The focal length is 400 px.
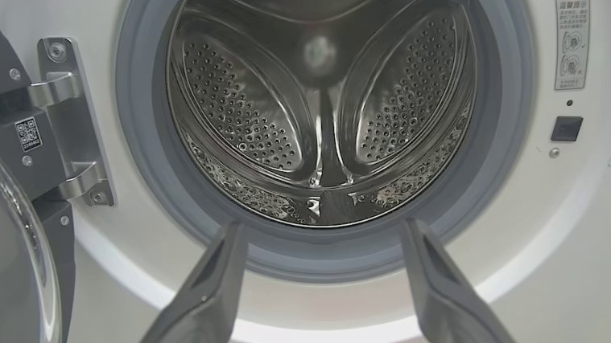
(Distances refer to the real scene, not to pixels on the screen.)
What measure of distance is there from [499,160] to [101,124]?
29.3 cm

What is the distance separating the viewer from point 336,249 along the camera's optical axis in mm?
344

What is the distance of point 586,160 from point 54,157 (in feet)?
1.246

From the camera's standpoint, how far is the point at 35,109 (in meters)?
0.247

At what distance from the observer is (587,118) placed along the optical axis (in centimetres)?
27.8

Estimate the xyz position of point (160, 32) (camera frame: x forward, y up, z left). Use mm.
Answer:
(270, 95, 98)

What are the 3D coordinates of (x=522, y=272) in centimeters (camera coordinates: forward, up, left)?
(31.0, -8.1, -17.1)

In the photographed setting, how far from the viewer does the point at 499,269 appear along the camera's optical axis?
0.321 meters

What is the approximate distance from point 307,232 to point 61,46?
241 mm

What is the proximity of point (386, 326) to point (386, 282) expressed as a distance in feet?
0.154

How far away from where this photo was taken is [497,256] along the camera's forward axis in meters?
0.319

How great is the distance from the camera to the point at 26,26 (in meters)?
0.252

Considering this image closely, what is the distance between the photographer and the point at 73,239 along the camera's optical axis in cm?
29.0

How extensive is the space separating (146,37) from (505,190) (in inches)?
11.08

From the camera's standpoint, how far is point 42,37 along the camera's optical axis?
25.9 centimetres

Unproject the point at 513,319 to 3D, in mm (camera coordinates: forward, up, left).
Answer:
(332, -126, -177)

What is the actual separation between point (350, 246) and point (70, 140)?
0.236 meters

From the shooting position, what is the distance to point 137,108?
29.1cm
